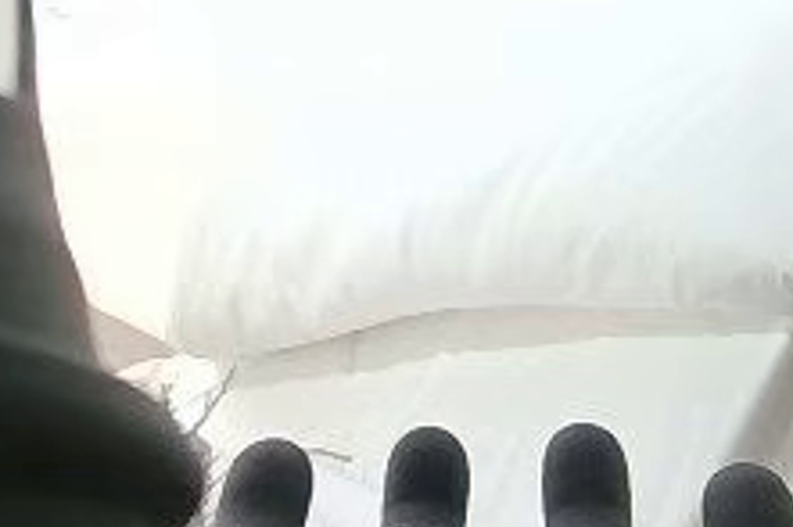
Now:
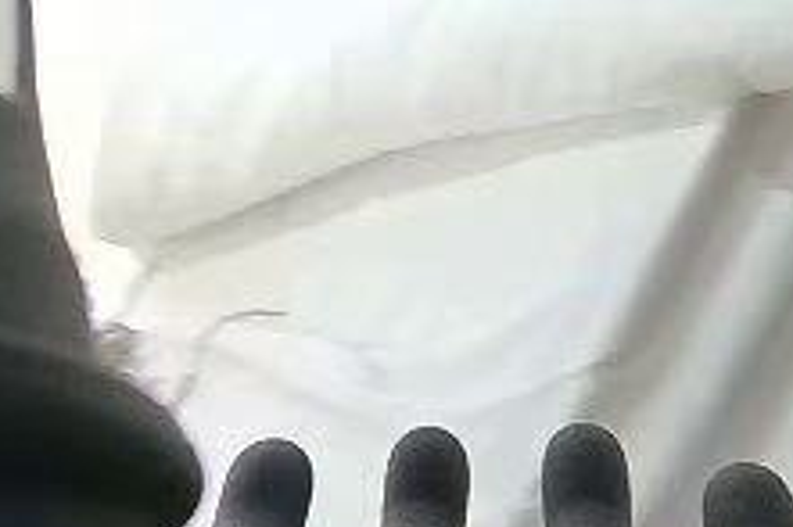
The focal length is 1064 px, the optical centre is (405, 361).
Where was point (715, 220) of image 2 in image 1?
[784, 429]
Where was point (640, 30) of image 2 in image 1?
[707, 238]
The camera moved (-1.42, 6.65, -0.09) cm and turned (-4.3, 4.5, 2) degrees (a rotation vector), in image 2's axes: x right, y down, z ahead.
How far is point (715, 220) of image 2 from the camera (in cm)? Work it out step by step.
Same point in image 1: (784, 429)
Lens distortion: small
Corrected for the turn = (784, 429) rotated by (4.3, -4.5, -2) degrees = (692, 337)
Parallax in y = 337 - 220 = 117 px
Pixels from centre = 337 - 361 = -24 px
Depth = (focal length · move down - pixels from centre · move ahead) / parallax = (1064 · 6.65 - (-24) · (-0.09)) / 117 = (7075.6 - 2.16) / 117 = 7073.44 / 117 = 60.5 cm
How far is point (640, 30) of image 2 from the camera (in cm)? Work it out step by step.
Same point in image 1: (707, 238)
Lens distortion: small
Corrected for the turn = (707, 238) rotated by (4.3, -4.5, -2) degrees = (616, 150)
Parallax in y = 150 - 30 = 120 px
Pixels from centre = 150 - 361 = -211 px
Depth = (focal length · move down - pixels from centre · move ahead) / parallax = (1064 · 6.65 - (-211) · (-0.09)) / 120 = (7075.6 - 18.99) / 120 = 7056.61 / 120 = 58.8 cm
